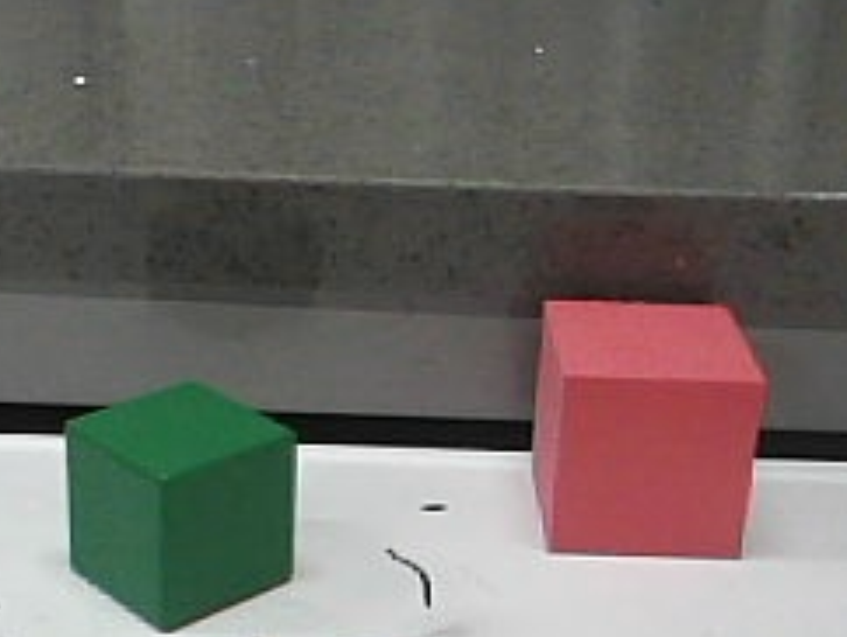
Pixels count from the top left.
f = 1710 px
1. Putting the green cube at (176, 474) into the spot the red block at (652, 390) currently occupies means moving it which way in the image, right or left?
Right
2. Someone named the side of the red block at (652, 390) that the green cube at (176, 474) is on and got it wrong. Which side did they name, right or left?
Right
